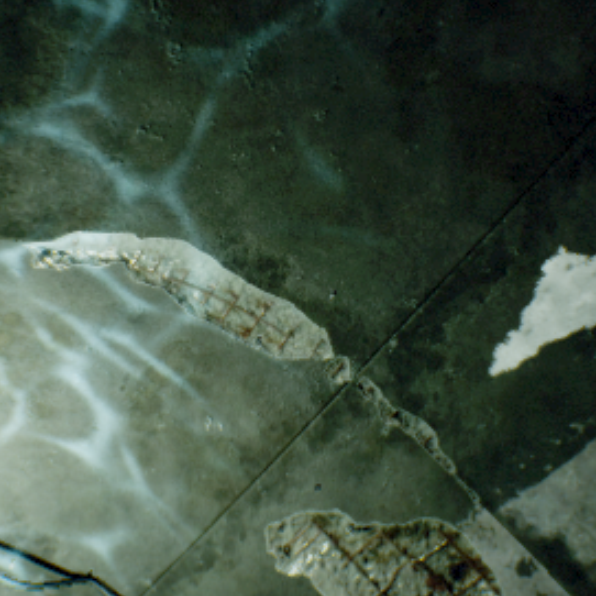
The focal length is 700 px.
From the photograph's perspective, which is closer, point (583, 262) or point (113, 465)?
point (583, 262)

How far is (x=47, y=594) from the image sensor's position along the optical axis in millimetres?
4819

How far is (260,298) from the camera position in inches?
147

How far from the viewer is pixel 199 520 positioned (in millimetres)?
4580

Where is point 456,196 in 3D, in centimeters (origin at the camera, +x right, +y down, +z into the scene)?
(72, -48, 321)

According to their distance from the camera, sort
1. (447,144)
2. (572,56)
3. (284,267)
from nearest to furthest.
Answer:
(572,56), (447,144), (284,267)

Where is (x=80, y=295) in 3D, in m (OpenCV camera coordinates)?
(-1.13, -0.03, 3.61)

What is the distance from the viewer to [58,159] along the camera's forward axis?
294cm

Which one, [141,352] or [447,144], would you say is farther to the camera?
[141,352]

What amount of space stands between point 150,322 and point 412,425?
4.91 feet

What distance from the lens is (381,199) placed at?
329cm

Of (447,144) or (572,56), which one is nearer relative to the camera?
(572,56)

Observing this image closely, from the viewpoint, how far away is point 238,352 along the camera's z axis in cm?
395

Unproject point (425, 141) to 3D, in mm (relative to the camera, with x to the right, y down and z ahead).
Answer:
(564, -709, 3095)

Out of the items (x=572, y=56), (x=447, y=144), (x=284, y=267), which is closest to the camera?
(x=572, y=56)

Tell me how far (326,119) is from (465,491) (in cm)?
206

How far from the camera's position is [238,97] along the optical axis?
2.95m

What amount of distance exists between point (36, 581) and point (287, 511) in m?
1.79

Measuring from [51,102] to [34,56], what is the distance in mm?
232

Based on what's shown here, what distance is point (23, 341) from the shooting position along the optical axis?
12.3 ft

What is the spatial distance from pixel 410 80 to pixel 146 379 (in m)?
2.26

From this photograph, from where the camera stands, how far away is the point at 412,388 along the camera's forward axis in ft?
12.3

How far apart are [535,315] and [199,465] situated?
2.23 metres
